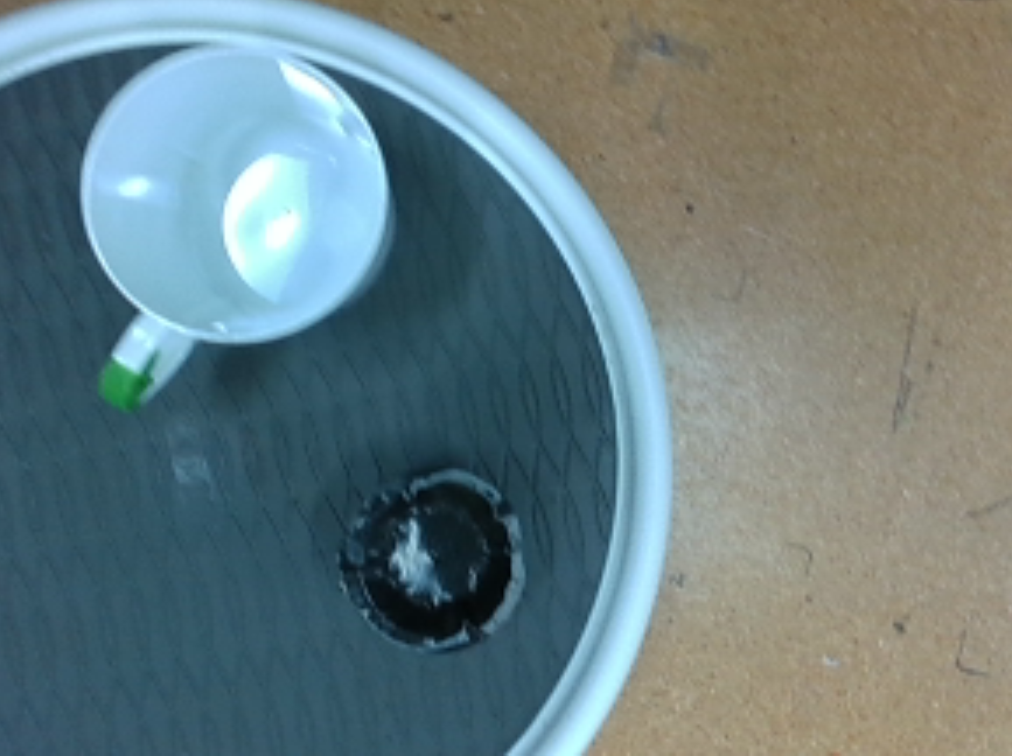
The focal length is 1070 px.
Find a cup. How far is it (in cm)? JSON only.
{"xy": [236, 190], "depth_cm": 33.0}
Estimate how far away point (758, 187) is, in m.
0.517
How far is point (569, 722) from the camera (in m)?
0.325
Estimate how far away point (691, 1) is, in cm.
51.7
